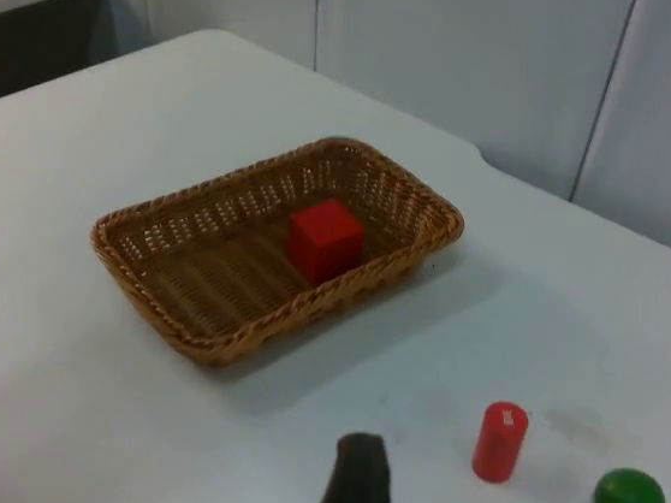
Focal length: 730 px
Of the point at (x=150, y=460) and the point at (x=386, y=60), the one farther from the camera is the point at (x=386, y=60).
The distance between the lens and the point at (x=256, y=132) is 89.6cm.
The point at (x=72, y=98) has a depth from the camera of 94.0cm.
From the camera's viewpoint, the closer of the point at (x=536, y=445) and the point at (x=361, y=158) is the point at (x=536, y=445).
The point at (x=146, y=303) sits 56.0cm from the camera.
